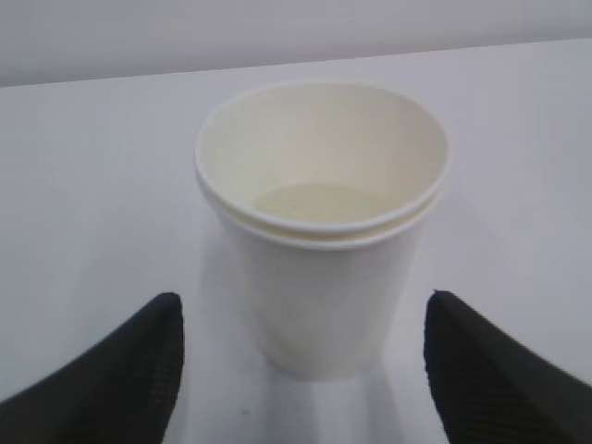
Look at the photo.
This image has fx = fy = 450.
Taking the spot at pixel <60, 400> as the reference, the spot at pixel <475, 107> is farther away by 23.4 cm.
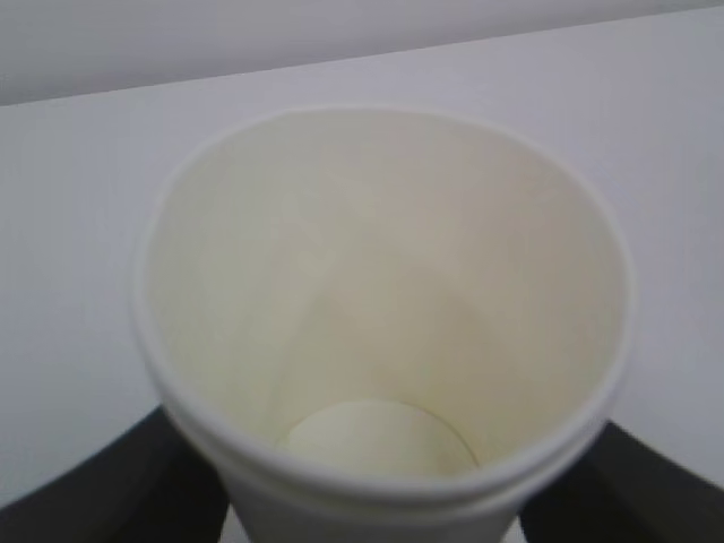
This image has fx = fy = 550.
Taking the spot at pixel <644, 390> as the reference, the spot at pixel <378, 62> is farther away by 20.4 cm.
